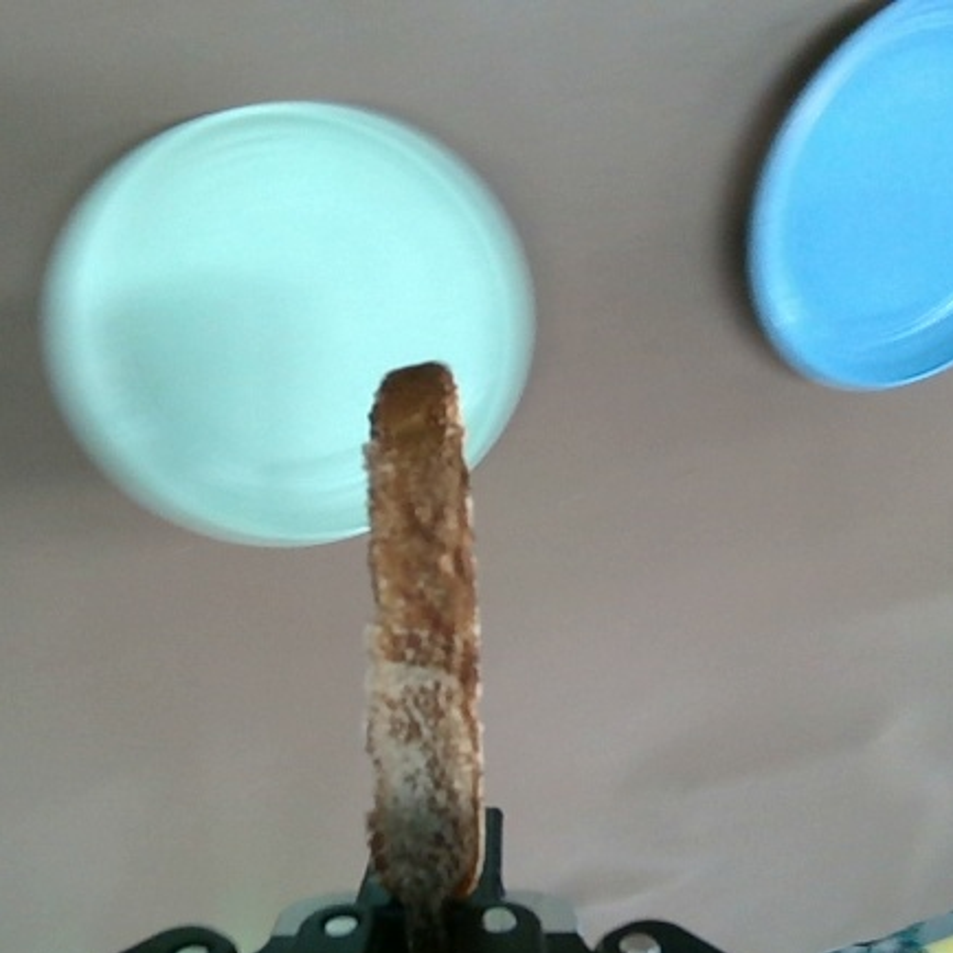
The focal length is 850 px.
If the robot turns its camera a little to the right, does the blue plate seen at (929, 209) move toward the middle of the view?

Yes

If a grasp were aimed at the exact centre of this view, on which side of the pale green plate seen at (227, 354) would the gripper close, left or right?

Right

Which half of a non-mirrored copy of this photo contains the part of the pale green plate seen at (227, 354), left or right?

Left

